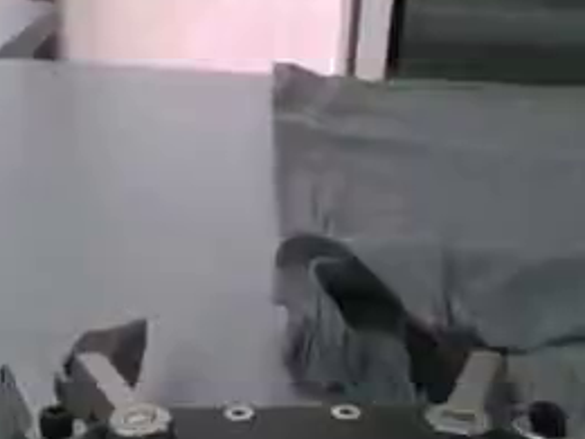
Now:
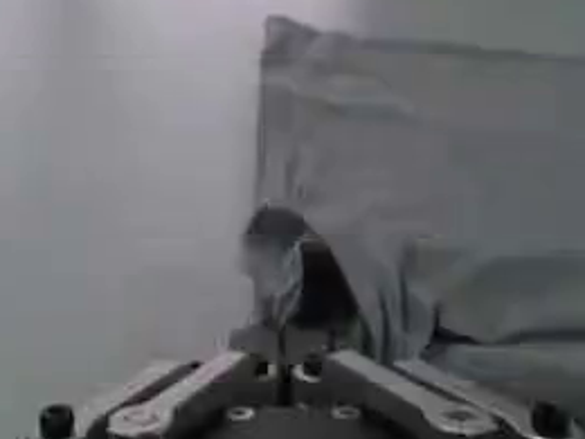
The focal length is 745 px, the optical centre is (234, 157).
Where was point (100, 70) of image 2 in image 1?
[47, 330]
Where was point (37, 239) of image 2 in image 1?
out of view
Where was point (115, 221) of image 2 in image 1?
out of view
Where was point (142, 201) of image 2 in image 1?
out of view
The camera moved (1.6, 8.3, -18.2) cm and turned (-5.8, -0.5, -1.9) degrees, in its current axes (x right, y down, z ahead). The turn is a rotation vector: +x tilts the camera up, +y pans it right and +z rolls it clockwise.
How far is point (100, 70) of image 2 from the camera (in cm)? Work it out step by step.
Same point in image 1: (47, 330)
Lens distortion: small
Corrected for the turn = (47, 330) rotated by (5.8, 0.5, 1.9) degrees = (53, 246)
Disparity in y = 246 - 70 = 176 px
Pixels from centre = 246 - 157 = 89 px
Depth = (focal length * move down - pixels from centre * move ahead) / disparity = (745 * 8.3 - 89 * (-18.2)) / 176 = (6183.5 - (-1619.8)) / 176 = 7803.3 / 176 = 44.3 cm
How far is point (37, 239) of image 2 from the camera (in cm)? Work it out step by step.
Same point in image 1: out of view, so can't triangulate
Depth by eye ~ 29.4 cm
